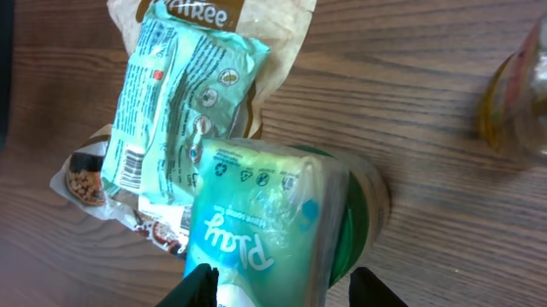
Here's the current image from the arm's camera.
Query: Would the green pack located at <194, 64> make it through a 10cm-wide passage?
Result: Yes.
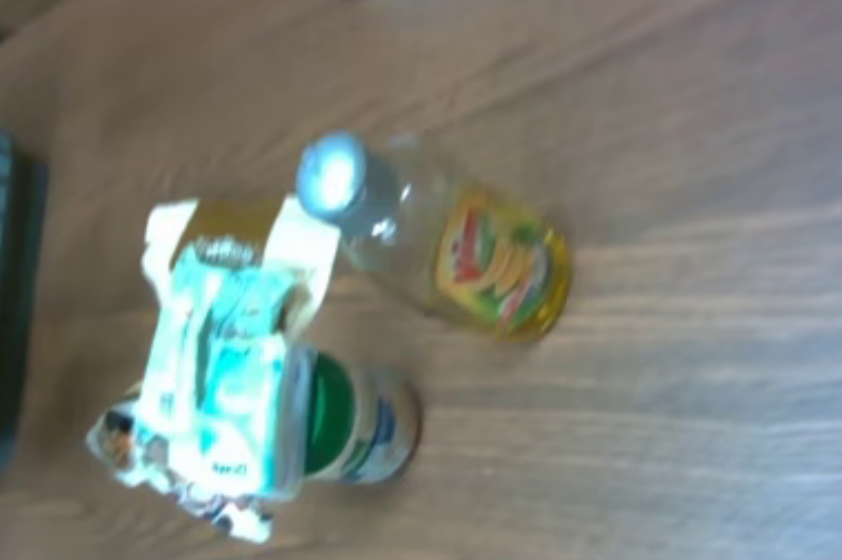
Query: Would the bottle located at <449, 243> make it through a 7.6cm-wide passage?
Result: Yes.
